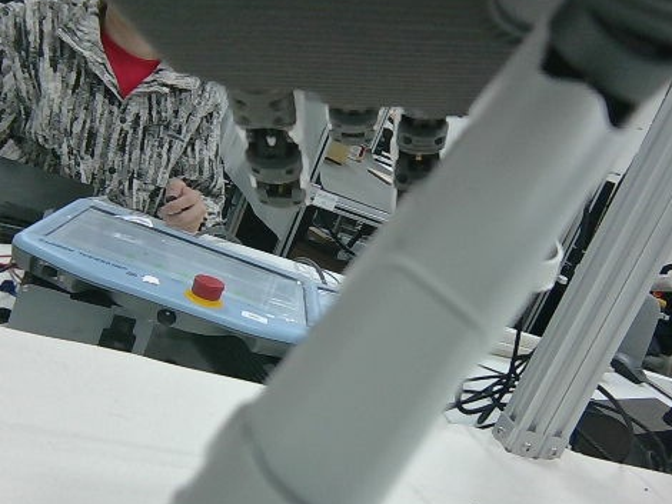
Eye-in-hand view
**I need to know which is nearer the camera, the spot at pixel (x=516, y=222) or the spot at pixel (x=72, y=127).**
The spot at pixel (x=516, y=222) is closer.

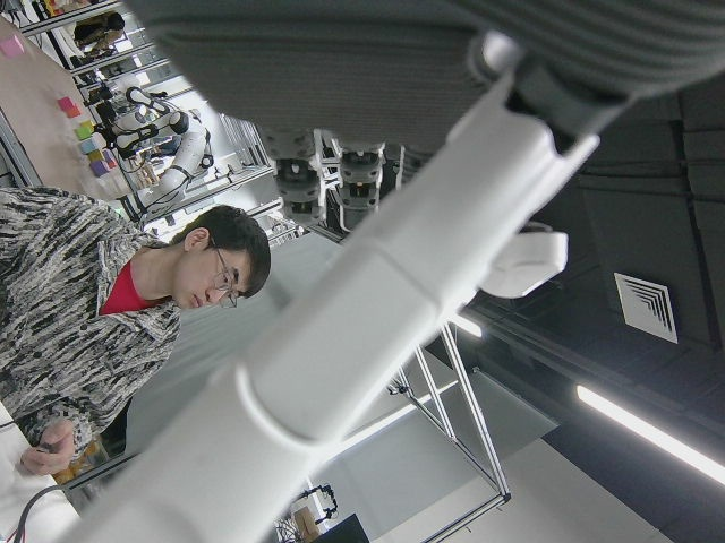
**I need to know which is nearer the camera, the spot at pixel (x=33, y=327) or the spot at pixel (x=697, y=27).**
The spot at pixel (x=697, y=27) is closer.

